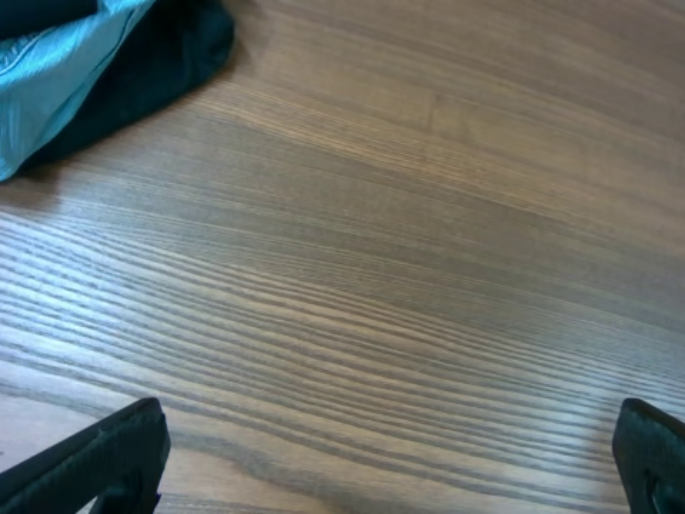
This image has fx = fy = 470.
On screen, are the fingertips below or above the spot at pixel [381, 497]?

above

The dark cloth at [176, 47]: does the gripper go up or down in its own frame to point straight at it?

up

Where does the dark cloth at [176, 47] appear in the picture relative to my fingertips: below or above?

above

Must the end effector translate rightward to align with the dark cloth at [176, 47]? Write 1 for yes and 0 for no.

0

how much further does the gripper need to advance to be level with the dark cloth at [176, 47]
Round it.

32 centimeters

